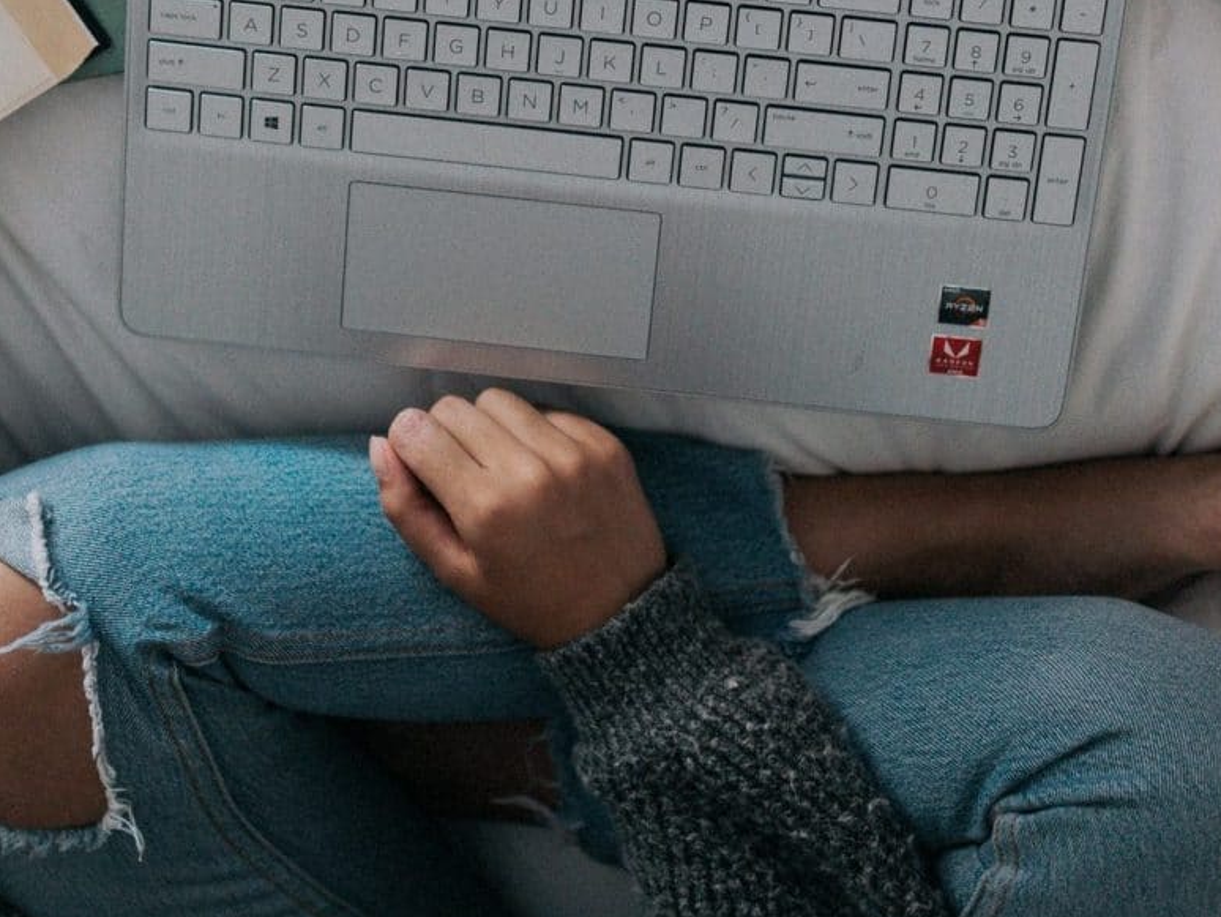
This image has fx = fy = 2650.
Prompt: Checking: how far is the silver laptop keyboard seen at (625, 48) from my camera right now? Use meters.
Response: 0.924 meters, roughly.

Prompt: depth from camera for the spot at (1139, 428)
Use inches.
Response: Its depth is about 40.0 inches.

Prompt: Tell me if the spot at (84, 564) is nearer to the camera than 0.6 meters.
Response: No.

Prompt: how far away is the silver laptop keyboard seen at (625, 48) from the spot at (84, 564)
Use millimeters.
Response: Around 264 millimeters.

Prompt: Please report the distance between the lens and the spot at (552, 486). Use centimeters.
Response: I'd estimate 92.5 centimeters.

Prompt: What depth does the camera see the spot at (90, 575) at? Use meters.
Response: Around 0.937 meters.

